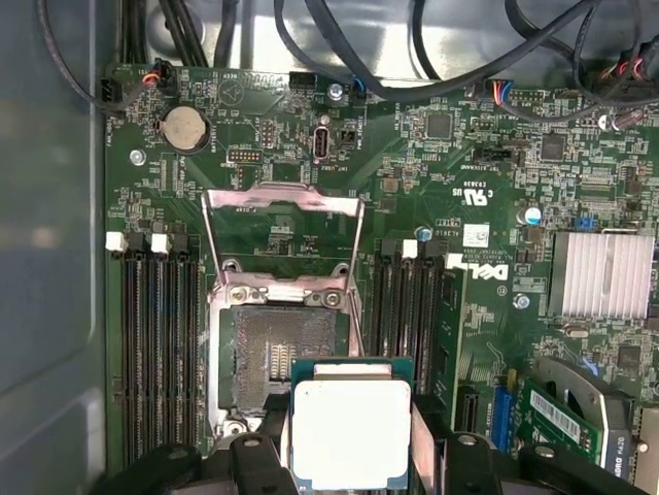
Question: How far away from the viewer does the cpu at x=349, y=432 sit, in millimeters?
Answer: 144 mm

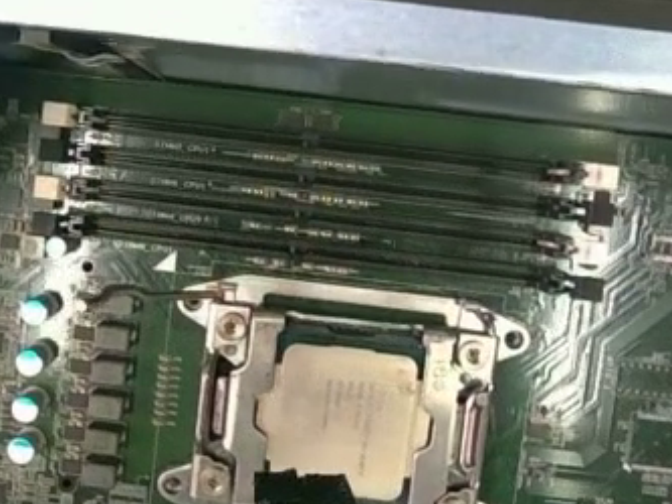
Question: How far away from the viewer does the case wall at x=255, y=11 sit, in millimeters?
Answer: 83 mm

